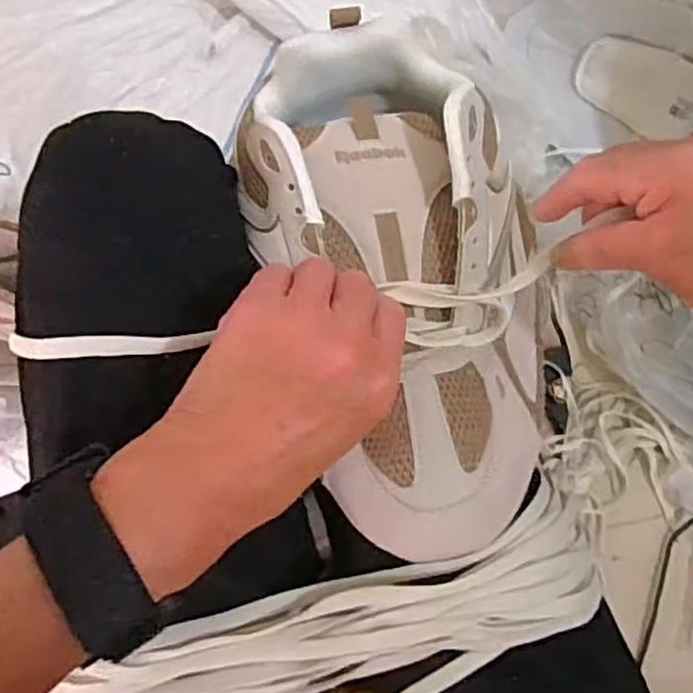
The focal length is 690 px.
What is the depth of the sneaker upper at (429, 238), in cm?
34.7
